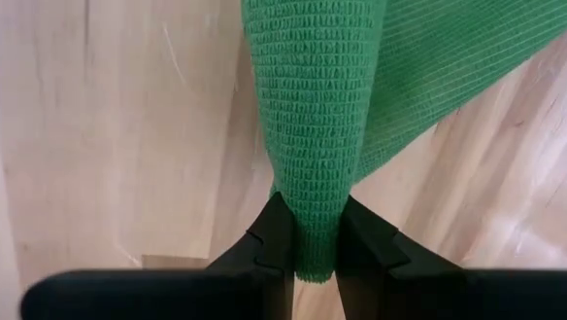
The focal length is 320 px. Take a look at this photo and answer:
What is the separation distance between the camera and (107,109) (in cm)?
12.7

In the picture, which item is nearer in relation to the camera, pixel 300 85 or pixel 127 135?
pixel 300 85

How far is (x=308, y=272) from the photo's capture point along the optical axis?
91 millimetres

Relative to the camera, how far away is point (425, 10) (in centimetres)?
12.2

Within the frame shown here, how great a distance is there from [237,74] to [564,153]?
175 mm

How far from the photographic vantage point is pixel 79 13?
4.37 inches

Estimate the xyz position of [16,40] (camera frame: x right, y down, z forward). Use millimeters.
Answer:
(-97, -43, 112)

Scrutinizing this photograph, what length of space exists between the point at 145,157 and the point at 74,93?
36 mm

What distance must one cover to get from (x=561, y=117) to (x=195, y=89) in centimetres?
17.7

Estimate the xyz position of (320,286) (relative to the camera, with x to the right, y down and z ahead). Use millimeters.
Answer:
(22, 74, 184)

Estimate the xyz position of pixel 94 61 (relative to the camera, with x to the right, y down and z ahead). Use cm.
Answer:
(-7.2, -3.7, 11.8)

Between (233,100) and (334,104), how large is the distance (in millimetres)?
62

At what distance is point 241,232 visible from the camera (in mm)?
161

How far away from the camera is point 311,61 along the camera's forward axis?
7.9 cm

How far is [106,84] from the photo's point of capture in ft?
0.401

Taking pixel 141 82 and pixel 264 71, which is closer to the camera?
pixel 264 71

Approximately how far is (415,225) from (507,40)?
3.86 inches

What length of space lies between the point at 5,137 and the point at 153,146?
0.058 m

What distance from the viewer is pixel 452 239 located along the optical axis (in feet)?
0.597

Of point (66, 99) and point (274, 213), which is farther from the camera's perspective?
point (66, 99)

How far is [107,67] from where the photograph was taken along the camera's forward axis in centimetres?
12.0
